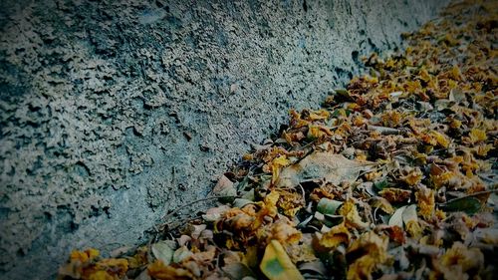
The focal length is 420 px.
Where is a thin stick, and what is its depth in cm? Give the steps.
Location: (194, 202)
Edges: (162, 217), (237, 195)
Span in pixels = sqrt((237 - 162)^2 + (217 - 195)^2) = 78 px
Real span ≈ 9.3 cm
Distance from the camera = focal length * real span / span in pixels = 420 * 9.3 / 78 = 50.1 cm
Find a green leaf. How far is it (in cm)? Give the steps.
Location: (278, 263)
Edges: (266, 246), (296, 279)
Span in pixels = sqrt((296 - 266)^2 + (279 - 246)^2) = 45 px
Real span ≈ 4.3 cm
Distance from the camera = focal length * real span / span in pixels = 420 * 4.3 / 45 = 40.1 cm
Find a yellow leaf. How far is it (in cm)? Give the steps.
Location: (425, 202)
Edges: (424, 187), (427, 218)
Span in pixels = sqrt((427 - 424)^2 + (218 - 187)^2) = 31 px
Real span ≈ 3.5 cm
Distance from the camera = focal length * real span / span in pixels = 420 * 3.5 / 31 = 47.4 cm
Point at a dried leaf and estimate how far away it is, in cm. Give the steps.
Location: (322, 169)
Edges: (280, 174), (367, 164)
Span in pixels = sqrt((367 - 280)^2 + (174 - 164)^2) = 88 px
Real span ≈ 11.5 cm
Distance from the camera = focal length * real span / span in pixels = 420 * 11.5 / 88 = 54.9 cm
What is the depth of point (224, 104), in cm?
58.4
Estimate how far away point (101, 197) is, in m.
0.449
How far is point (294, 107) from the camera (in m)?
0.716
